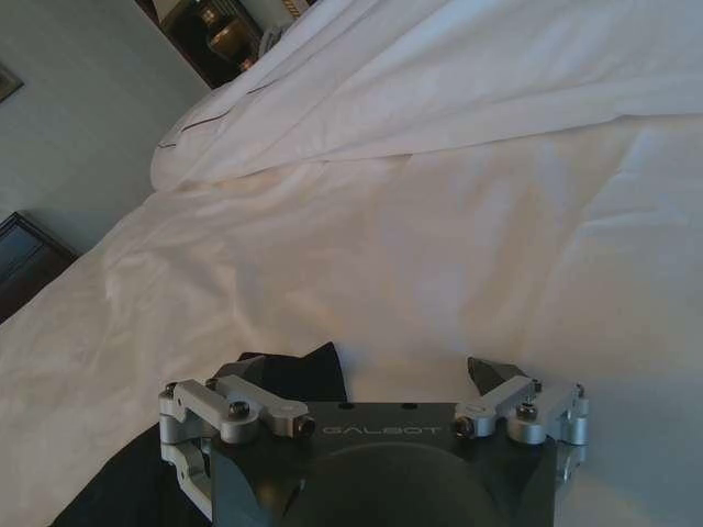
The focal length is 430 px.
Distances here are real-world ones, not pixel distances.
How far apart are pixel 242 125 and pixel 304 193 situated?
19.7cm

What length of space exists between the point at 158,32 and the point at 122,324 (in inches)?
126.06

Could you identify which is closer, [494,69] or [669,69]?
[669,69]

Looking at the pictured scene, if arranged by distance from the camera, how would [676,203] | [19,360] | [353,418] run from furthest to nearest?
[19,360]
[676,203]
[353,418]

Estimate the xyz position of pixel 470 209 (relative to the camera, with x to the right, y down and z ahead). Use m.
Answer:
(0.083, -0.039, 0.290)

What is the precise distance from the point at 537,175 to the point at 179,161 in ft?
2.888

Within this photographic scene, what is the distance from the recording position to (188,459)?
0.488ft

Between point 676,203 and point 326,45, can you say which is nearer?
point 676,203

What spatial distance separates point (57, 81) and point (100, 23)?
1.599ft

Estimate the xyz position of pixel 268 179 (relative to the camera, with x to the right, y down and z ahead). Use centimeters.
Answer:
(-11.5, -12.9, 63.4)

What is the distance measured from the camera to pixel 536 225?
0.806 feet

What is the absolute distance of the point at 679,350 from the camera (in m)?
0.166

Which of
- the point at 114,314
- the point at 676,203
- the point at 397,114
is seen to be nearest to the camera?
the point at 676,203

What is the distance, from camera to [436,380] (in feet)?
0.720

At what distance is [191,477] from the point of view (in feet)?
0.476

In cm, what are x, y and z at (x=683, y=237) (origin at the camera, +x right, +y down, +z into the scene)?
(15.1, -1.3, 19.1)

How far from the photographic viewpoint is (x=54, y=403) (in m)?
0.494

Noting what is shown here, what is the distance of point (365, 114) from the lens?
40.0 centimetres

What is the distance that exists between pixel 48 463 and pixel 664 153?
21.38 inches

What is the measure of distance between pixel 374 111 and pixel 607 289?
0.264 metres

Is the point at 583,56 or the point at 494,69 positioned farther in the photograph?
the point at 494,69

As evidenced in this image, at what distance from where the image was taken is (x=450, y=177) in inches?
12.93

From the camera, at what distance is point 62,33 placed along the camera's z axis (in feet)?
9.012
